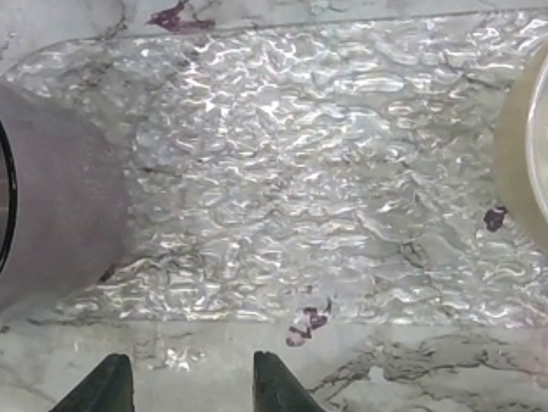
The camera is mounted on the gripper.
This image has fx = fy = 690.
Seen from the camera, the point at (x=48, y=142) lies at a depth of 8.6 inches.
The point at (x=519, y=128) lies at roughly 7.0 inches from the camera.
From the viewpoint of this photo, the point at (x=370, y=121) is 10.9 inches away.
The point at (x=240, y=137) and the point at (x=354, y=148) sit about 1.8 inches from each other.
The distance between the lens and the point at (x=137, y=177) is 11.4 inches.
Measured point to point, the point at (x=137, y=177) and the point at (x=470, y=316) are 5.8 inches apart.
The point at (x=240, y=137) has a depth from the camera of 11.1 inches.
